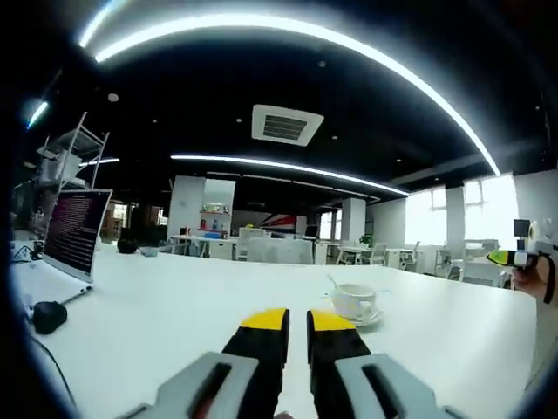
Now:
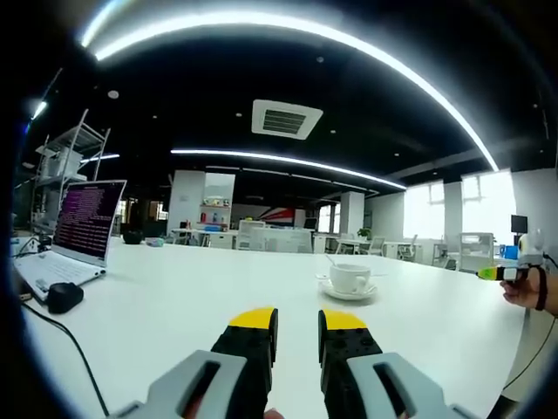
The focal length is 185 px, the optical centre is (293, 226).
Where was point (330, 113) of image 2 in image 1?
[331, 118]
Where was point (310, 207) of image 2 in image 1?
[312, 214]
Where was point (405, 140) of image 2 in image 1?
[407, 145]
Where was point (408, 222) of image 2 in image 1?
[410, 228]
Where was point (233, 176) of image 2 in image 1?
[233, 183]
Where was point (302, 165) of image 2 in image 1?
[303, 171]
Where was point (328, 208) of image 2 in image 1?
[329, 214]
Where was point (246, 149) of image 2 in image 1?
[246, 155]
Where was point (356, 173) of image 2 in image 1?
[357, 179]
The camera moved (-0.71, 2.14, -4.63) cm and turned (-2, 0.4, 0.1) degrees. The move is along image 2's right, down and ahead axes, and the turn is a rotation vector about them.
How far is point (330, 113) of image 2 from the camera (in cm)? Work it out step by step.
In image 1: (331, 118)
Lens distortion: too large to triangulate
Depth ≈ 227.2 cm
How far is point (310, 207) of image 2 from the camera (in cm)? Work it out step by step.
In image 1: (312, 214)
Lens distortion: small
With the camera's turn undone = (312, 214) rotated by (2, -0.4, -0.1) degrees = (311, 207)
Parallax in x = 311 − 310 = 1 px, too small to triangulate
Depth ≈ 541.8 cm
